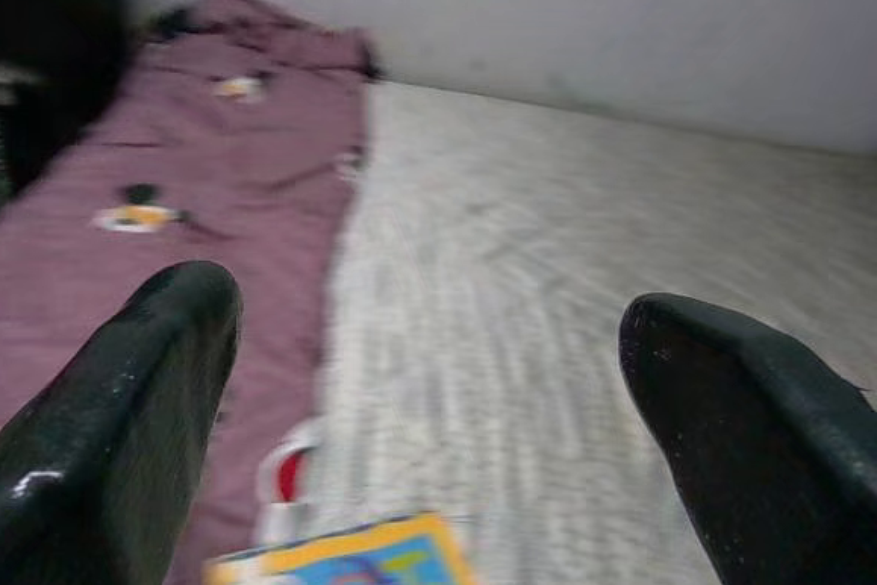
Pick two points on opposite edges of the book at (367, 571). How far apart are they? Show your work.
Real span ≈ 19.6 cm
Endpoints: (209, 571), (471, 571)
Span in pixels = 471 - 209 = 262 px
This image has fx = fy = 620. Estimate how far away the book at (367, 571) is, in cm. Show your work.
Depth = focal length × real span / span in pixels = 620 × 19.6 / 262 = 46.4 cm
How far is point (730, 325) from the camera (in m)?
0.078
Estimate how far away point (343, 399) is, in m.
0.605
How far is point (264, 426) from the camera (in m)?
0.529
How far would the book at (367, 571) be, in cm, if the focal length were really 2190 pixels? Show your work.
Depth = focal length × real span / span in pixels = 2190 × 19.6 / 262 = 163.8 cm
